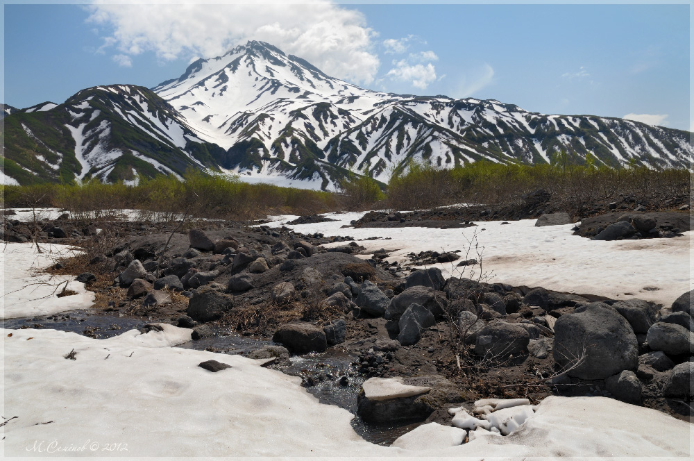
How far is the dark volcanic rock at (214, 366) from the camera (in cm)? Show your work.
Edges: (198, 364), (231, 366)
Real size ≈ 38.9 cm
Apparent size = √((231 − 198)² + (366 − 364)²) = 33 px
Focal length ≈ 360 px
Depth = focal length × real size ÷ apparent size = 360 × 38.9 ÷ 33 = 424.4 cm
